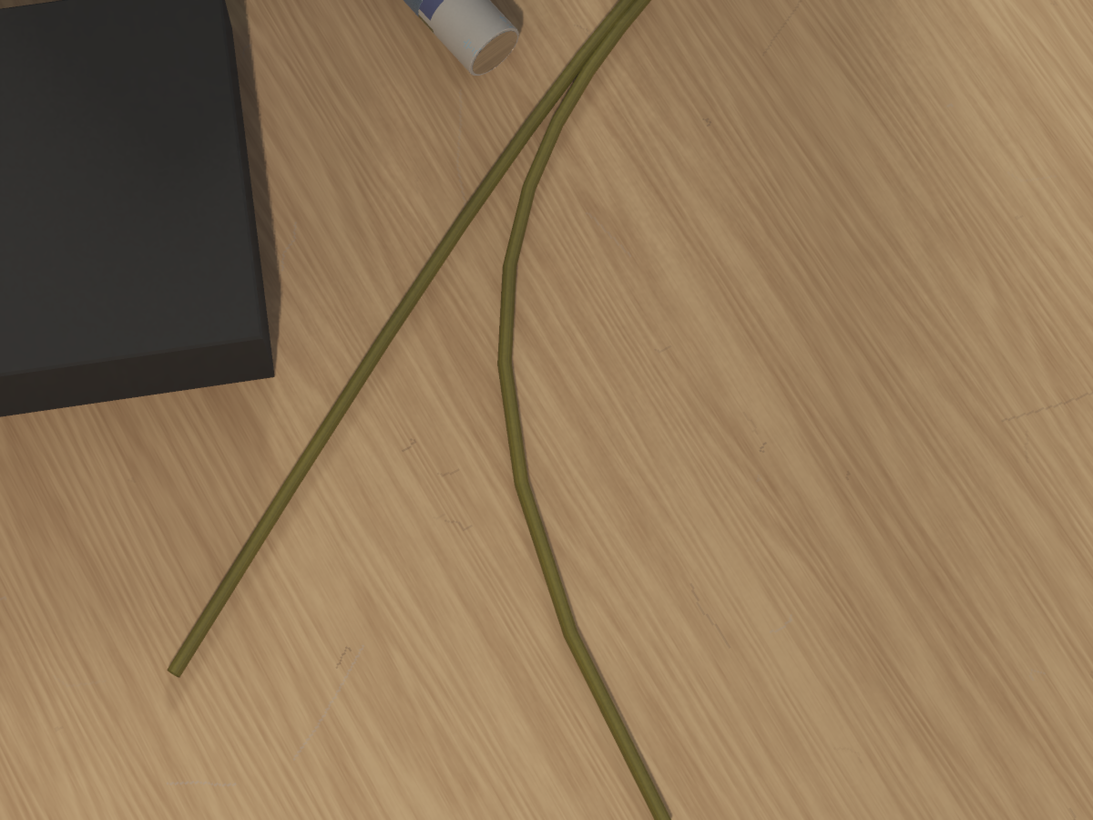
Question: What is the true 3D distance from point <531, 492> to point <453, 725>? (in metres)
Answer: 0.076

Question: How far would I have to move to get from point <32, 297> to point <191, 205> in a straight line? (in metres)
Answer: 0.056

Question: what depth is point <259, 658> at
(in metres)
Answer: 0.742

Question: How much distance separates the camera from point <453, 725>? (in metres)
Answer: 0.734

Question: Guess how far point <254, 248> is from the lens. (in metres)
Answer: 0.767

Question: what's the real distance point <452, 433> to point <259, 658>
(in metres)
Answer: 0.092

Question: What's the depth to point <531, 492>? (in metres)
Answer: 0.756

